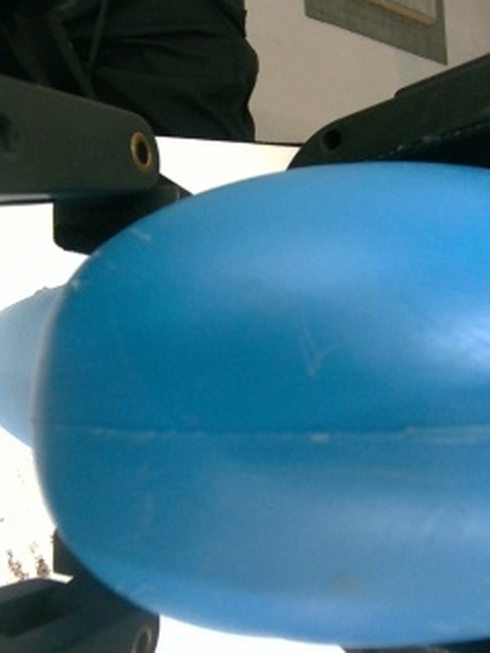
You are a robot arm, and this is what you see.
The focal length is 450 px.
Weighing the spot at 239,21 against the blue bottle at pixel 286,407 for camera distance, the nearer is the blue bottle at pixel 286,407.
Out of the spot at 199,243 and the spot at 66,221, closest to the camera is the spot at 199,243.
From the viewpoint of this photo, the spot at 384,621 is 4.8cm away.
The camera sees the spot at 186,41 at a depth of 39.0cm.
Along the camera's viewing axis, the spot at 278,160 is 32.7cm out.
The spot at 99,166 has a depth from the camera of 6.5cm.
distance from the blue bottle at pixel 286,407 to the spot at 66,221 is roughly 5.8cm
